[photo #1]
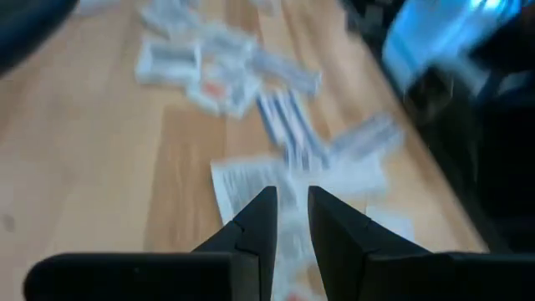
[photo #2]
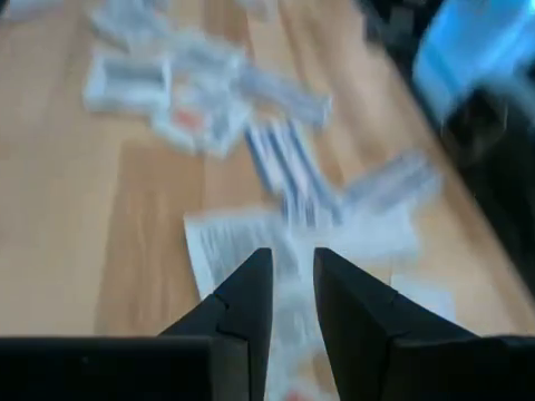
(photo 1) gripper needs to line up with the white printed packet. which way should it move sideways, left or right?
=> Left
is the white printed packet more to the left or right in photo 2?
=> Left
